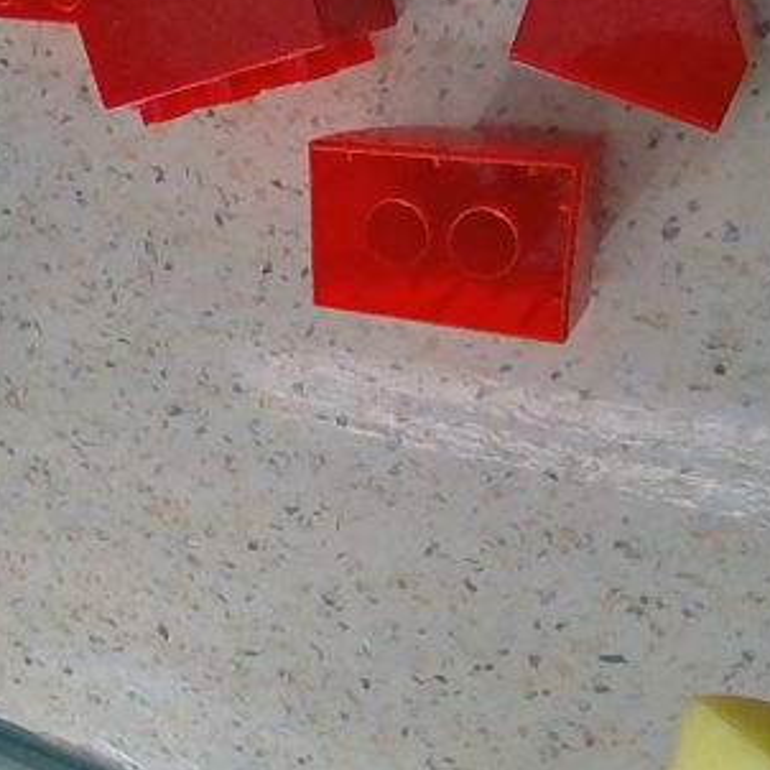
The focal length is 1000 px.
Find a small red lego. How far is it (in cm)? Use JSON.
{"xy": [462, 228], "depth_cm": 17.2}
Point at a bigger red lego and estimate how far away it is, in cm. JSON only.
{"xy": [638, 16], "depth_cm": 13.7}
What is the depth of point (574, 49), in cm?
14.2
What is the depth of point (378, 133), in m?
0.179
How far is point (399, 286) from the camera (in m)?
0.180
